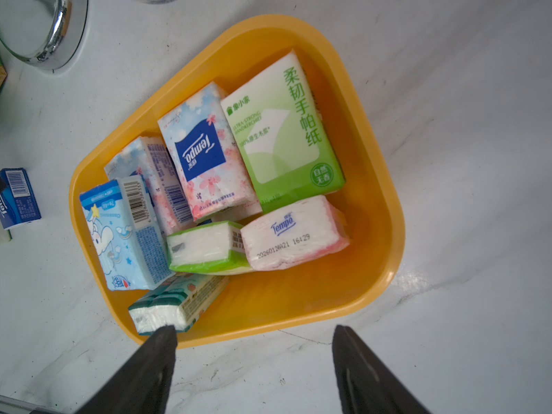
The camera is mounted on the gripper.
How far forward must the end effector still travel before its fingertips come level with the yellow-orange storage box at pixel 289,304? 0.051 m.
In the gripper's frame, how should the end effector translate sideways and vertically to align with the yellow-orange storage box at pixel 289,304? Right by 0.023 m, down by 0.038 m.
